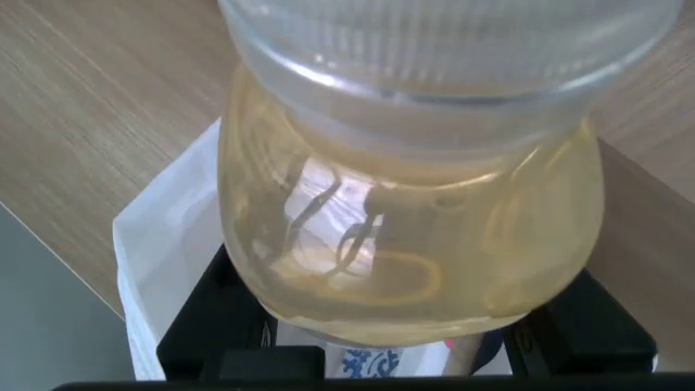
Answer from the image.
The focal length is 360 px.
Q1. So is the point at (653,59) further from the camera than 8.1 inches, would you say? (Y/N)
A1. Y

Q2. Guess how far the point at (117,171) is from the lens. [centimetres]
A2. 30.1 centimetres

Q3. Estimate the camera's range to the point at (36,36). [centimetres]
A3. 34.7 centimetres

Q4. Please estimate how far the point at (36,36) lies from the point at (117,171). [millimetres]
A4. 181 millimetres

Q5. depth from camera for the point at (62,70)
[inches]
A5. 13.2 inches

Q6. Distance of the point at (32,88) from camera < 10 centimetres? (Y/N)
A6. N

